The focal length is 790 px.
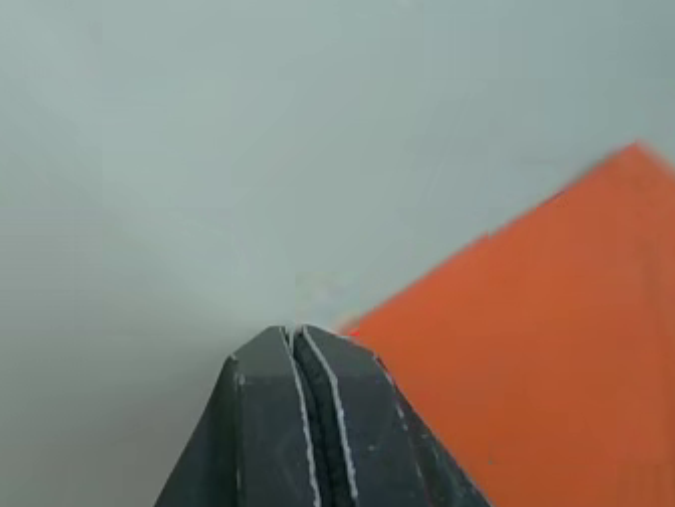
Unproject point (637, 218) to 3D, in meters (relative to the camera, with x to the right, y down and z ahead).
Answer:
(0.049, -0.006, 0.137)

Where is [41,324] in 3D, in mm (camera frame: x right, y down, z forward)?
(-42, 10, 108)

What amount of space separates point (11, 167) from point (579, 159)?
97 millimetres

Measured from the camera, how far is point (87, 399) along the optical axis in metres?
0.10

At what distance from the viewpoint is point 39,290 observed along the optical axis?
0.11m

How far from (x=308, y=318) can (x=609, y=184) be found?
60 mm

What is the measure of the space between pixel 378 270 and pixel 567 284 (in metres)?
0.03

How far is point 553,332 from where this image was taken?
4.73 inches

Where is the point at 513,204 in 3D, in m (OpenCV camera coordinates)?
(0.028, -0.008, 0.135)

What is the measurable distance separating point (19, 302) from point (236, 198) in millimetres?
38

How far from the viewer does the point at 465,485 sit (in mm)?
68

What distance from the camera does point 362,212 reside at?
12.9cm

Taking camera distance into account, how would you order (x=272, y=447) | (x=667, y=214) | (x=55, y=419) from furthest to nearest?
(x=667, y=214) > (x=55, y=419) > (x=272, y=447)

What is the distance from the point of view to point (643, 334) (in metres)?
0.12

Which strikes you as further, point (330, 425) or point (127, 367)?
point (127, 367)

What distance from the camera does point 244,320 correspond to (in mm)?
113

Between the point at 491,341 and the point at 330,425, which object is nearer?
the point at 330,425

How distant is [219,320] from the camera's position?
0.11m

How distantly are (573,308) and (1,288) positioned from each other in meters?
0.09

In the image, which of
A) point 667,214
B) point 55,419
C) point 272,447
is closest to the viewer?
point 272,447

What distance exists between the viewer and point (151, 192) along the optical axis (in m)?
0.13
